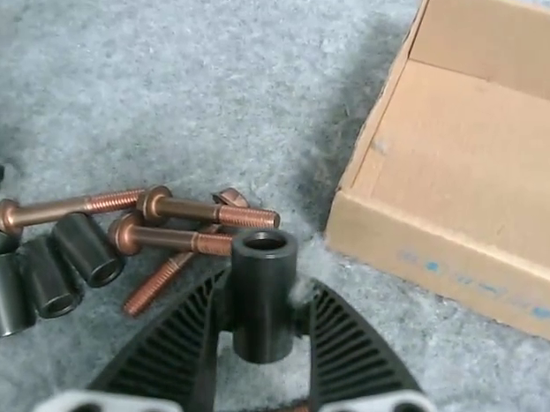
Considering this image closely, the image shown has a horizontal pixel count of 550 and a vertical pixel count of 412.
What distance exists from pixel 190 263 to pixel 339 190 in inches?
3.34

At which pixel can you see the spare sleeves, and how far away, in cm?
(85, 250), 18.4 cm

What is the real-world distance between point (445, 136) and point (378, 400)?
0.186 meters

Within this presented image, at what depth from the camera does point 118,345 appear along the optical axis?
17.7 centimetres

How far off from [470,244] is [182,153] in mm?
155

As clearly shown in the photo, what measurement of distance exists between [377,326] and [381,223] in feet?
0.173

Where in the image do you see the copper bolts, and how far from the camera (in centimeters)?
(188, 208), 19.1 centimeters

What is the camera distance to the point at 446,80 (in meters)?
0.248

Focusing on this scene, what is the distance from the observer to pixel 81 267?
0.595 feet

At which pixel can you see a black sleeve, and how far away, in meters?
(261, 258), 0.110 meters

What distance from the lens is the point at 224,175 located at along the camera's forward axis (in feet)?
0.715

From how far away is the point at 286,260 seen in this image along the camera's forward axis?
0.113 m

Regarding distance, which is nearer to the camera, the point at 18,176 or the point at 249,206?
the point at 249,206

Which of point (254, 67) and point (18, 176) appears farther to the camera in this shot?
point (254, 67)

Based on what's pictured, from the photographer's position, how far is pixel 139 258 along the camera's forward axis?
19.7cm

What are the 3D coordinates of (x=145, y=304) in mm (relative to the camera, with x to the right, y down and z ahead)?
(-59, 45, 182)

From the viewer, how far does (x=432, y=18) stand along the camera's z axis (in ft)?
0.749

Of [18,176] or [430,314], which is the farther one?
[18,176]

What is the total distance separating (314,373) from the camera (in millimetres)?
88

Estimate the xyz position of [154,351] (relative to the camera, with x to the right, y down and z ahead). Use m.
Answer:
(-0.027, 0.032, 0.088)
